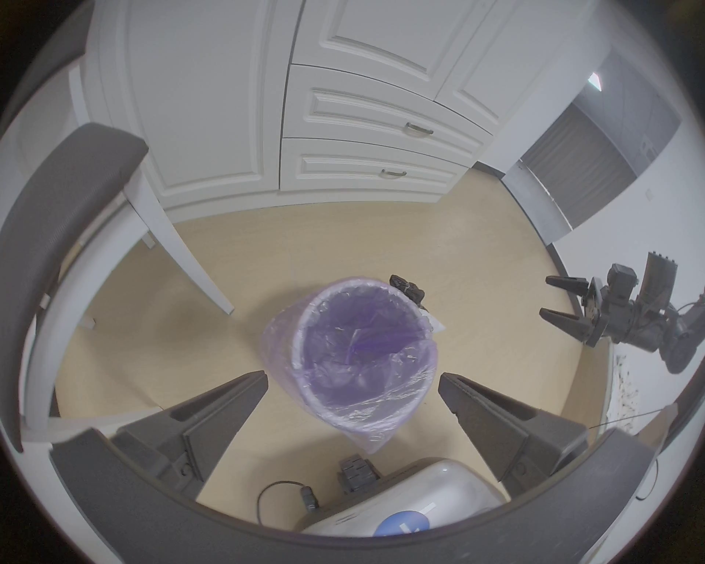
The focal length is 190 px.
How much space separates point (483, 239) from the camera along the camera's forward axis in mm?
960

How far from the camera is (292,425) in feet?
1.237

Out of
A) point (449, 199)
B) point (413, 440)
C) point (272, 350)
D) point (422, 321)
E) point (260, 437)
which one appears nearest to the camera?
point (272, 350)

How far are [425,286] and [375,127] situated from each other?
0.547 meters

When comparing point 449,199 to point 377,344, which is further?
point 449,199

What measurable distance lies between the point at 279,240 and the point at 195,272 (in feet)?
1.141

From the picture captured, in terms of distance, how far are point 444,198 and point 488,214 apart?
45.4cm

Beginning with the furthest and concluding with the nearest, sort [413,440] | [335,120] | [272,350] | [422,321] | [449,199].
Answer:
[449,199] > [413,440] > [335,120] > [422,321] > [272,350]

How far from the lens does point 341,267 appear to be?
0.597 m

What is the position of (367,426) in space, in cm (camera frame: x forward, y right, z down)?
(22.3, 2.2, 19.9)

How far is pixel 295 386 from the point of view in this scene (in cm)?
22.4

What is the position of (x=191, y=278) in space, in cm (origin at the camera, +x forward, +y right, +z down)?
(24.6, -25.3, -0.6)

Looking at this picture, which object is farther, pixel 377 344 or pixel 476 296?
pixel 476 296

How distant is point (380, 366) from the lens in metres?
0.297

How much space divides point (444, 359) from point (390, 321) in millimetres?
371

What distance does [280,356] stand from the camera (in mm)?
233

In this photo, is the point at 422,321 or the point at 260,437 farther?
the point at 260,437

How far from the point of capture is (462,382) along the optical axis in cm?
7.0

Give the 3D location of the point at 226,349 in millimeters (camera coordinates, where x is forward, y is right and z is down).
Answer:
(402, -311, 167)

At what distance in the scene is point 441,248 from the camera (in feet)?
2.595

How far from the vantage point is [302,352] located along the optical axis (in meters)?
0.253

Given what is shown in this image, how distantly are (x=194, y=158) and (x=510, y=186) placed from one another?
2955 mm

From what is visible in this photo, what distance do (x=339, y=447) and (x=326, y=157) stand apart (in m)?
0.790
